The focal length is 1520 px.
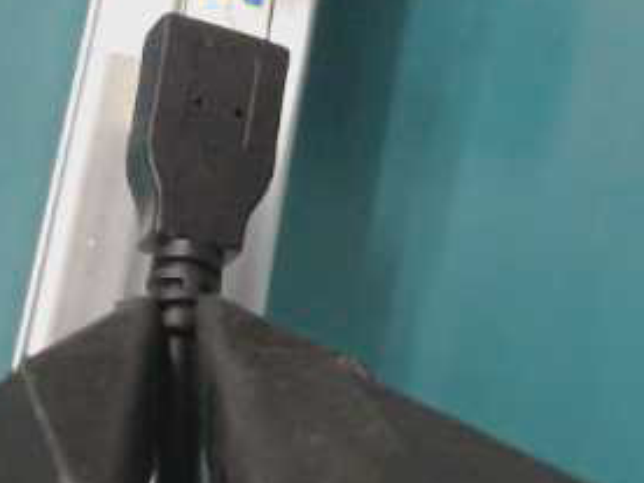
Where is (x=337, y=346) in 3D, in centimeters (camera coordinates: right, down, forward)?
(0.2, 1.6, 23.1)

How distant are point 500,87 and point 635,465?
0.063 meters

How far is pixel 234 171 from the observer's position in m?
0.153

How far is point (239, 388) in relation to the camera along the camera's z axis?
0.413ft

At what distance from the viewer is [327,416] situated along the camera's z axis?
119 mm

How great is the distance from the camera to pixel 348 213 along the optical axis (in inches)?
9.34

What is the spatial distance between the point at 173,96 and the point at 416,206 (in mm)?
93

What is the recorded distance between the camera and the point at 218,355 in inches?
5.39

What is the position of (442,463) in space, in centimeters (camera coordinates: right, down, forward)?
(0.8, 1.6, 10.8)

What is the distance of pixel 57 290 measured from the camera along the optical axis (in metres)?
0.191

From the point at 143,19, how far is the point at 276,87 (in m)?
0.053

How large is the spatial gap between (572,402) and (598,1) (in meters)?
0.068

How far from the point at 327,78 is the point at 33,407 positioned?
0.133 m

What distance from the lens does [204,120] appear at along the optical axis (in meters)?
0.153

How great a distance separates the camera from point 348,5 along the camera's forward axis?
24.6cm

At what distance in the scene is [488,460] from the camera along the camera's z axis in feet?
0.358

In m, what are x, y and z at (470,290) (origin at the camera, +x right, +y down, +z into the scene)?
(0.023, 0.008, 0.240)

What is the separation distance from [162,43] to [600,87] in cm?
11.8
